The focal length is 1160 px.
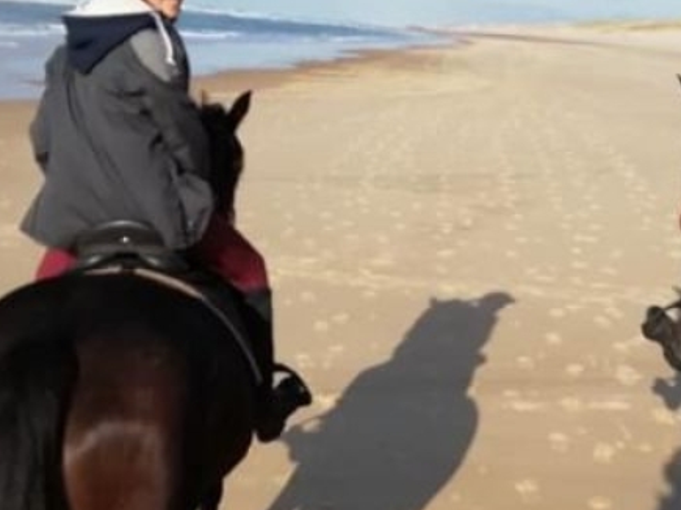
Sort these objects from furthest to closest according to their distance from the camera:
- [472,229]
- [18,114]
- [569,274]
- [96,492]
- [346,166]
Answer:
[18,114] → [346,166] → [472,229] → [569,274] → [96,492]

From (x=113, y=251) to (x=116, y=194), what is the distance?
0.19 m

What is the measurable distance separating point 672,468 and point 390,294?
12.6ft

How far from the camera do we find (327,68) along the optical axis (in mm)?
38797

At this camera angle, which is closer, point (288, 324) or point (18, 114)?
point (288, 324)

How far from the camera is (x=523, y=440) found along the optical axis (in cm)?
668

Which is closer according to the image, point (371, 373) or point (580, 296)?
point (371, 373)

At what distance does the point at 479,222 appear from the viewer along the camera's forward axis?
12778mm

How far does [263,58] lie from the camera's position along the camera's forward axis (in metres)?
43.3

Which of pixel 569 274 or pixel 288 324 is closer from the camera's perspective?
pixel 288 324

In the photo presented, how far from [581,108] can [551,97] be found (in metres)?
3.01

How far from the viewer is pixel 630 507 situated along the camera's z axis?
5.78 metres

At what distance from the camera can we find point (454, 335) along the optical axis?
8.67 m

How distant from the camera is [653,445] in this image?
659 cm

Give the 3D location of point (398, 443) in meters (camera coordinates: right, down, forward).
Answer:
(0.34, 1.09, 6.67)

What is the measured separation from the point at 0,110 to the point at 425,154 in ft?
26.0

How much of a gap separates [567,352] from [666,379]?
0.81 meters

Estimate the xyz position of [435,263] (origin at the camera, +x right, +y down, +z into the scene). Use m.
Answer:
(0.90, 0.08, 10.86)

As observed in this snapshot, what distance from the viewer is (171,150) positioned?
399 centimetres

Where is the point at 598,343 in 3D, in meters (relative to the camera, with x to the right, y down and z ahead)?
(1.92, 0.66, 8.45)

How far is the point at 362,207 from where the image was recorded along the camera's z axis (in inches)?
525

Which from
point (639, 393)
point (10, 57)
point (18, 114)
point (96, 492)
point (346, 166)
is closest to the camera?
point (96, 492)

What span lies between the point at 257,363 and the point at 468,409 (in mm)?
3180
